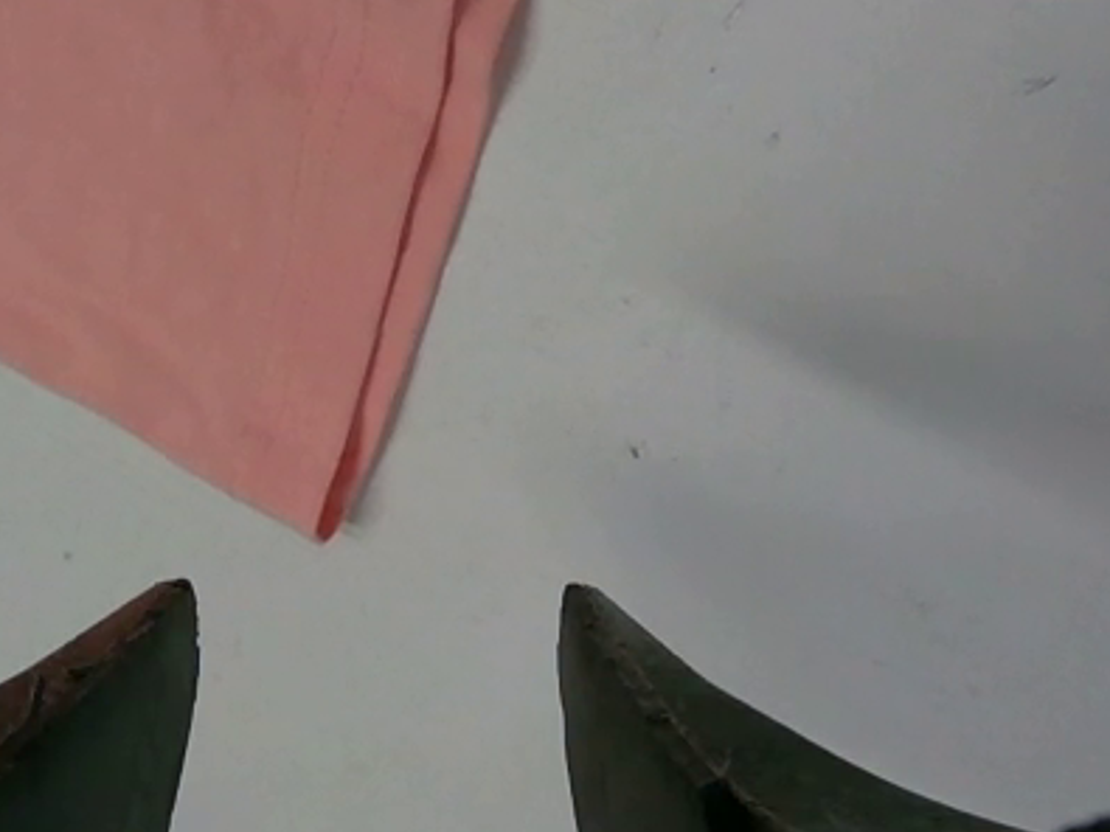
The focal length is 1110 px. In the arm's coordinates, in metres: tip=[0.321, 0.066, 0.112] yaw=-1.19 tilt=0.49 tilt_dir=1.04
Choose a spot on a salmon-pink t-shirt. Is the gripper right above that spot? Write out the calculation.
Salmon-pink t-shirt: at (57, 54)
Where the gripper would land: (543, 341)
Error right in the image ≈ -0.109 m
Error up in the image ≈ 0.054 m
Image right, in the arm's axes = (cos(yaw), sin(yaw)) = (cos(-1.19), sin(-1.19)) = (0.372, -0.928)
Image up, in the arm's axes = (-sin(yaw), cos(yaw)) = (0.928, 0.372)
Move = error right * image right + error up * image up = -0.109 * (0.372, -0.928) + 0.054 * (0.928, 0.372) = (0.010, 0.121) m
New position = tip + move = (0.321, 0.066) + (0.010, 0.121) = (0.331, 0.187) m
Length of the move = sqrt(0.010^2 + 0.121^2) = 0.121 m
Lined up (within 0.02 m)? 0.121 >= 0.02, so no
